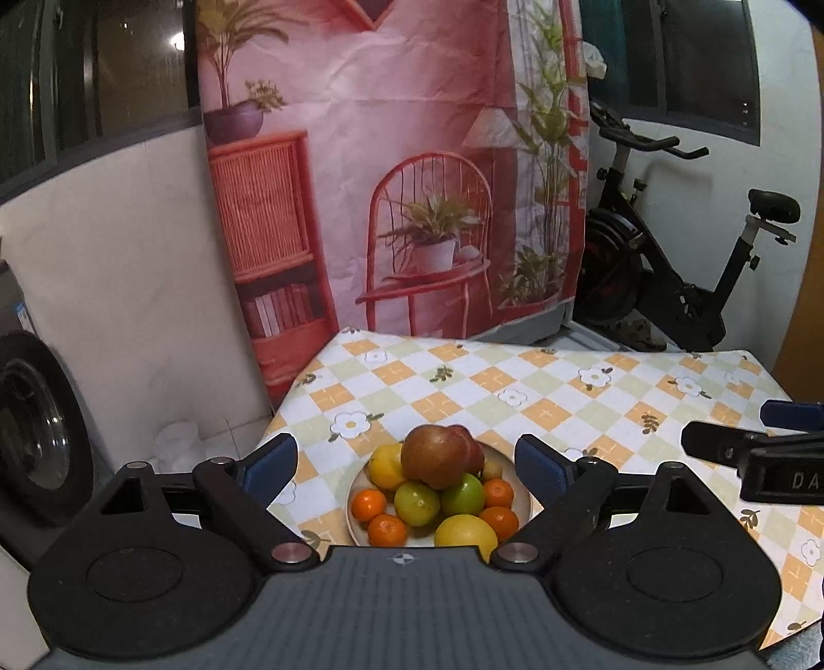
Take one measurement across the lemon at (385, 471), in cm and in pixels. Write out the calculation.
Real span: about 4.8 cm
Edge pixels: (383, 445), (388, 490)
Span in pixels = sqrt((388 - 383)^2 + (490 - 445)^2) = 45 px
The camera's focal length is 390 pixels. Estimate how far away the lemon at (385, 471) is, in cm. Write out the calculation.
Distance = focal length * real span / span in pixels = 390 * 4.8 / 45 = 41.6 cm
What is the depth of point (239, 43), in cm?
53.4
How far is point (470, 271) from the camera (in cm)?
111.8
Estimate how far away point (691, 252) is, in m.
1.238
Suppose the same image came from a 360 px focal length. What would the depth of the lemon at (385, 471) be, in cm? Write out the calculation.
Distance = focal length * real span / span in pixels = 360 * 4.8 / 45 = 38.4 cm
